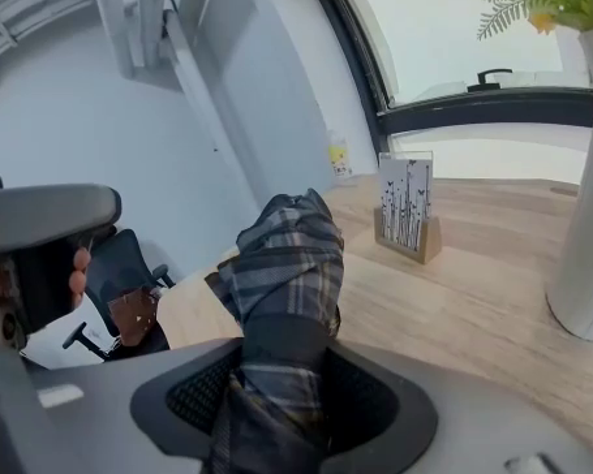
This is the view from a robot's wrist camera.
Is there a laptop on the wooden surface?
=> No, there is no laptop on it.
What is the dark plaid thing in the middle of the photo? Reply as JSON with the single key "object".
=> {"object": "folded umbrella"}
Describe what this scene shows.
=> A camera close to a gripper looks over a light wooden tabletop in a room with pale walls and a window. A folded plaid fabric item is in front, with a small card in a wooden stand and a pale vase of greenery to the right. On the left, a dark office chair with a brown bag on it stands in the background.
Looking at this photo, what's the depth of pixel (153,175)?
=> The range from the camera to pixel (153,175) is 122.0 cm.
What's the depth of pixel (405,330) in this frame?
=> Pixel (405,330) lies at roughly 17.8 cm from the camera.
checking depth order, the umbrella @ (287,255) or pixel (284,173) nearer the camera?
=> Between the umbrella @ (287,255) and pixel (284,173), the one more in the foreground is the umbrella @ (287,255).
